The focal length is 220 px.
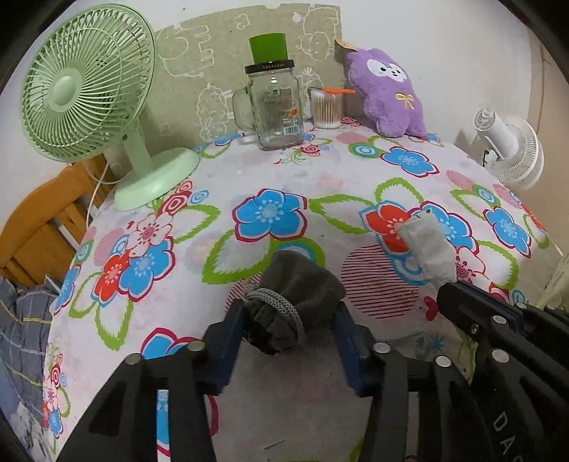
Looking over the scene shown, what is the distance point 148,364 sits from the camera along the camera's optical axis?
0.214ft

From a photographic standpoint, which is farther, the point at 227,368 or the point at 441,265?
the point at 441,265

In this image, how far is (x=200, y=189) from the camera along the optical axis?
266mm

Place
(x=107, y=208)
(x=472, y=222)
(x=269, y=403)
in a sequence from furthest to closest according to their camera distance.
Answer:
(x=107, y=208) > (x=472, y=222) > (x=269, y=403)

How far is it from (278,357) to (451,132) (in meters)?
0.794

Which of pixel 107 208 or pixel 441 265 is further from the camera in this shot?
pixel 107 208

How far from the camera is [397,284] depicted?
143 mm

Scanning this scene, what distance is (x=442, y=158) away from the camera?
0.266 m

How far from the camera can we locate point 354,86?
0.318m

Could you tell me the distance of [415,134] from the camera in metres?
0.320

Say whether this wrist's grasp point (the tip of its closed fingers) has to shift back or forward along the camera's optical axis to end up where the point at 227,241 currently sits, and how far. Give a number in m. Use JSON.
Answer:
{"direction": "forward", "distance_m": 0.063}

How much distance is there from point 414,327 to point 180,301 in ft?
0.566

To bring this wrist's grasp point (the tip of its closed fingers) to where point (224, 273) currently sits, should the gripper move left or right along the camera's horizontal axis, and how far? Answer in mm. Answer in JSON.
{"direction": "left", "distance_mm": 49}

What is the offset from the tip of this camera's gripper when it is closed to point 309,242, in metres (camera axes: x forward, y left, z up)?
(0.049, -0.019, 0.039)

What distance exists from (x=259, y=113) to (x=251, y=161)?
0.075m

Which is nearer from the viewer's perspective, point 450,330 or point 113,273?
point 450,330

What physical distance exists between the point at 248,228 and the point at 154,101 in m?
0.366

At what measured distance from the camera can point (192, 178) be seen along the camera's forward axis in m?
0.292

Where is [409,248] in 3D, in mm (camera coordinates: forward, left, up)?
(113, -71, 0)

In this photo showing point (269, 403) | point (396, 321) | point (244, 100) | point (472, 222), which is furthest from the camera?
point (244, 100)

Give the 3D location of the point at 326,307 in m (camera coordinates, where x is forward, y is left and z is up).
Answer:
(0.108, -0.020, -0.030)

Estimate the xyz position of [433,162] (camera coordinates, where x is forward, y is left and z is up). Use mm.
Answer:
(255, -219, 128)

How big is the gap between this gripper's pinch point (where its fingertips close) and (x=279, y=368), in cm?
3.9

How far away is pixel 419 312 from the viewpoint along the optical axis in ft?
0.414

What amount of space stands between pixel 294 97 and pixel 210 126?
0.669 ft

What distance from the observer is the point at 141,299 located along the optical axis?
0.525 feet

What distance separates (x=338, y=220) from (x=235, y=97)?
34.1cm
